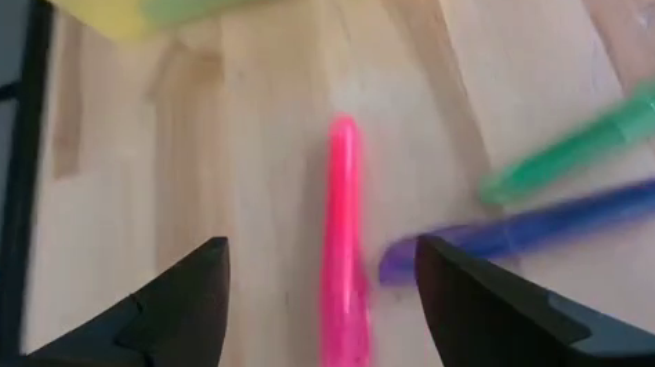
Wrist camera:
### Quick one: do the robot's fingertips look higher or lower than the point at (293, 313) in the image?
Higher

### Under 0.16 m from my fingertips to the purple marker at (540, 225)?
Yes

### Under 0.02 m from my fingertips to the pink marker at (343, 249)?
No

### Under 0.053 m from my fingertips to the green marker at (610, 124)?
No

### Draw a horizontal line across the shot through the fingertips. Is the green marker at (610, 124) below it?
No

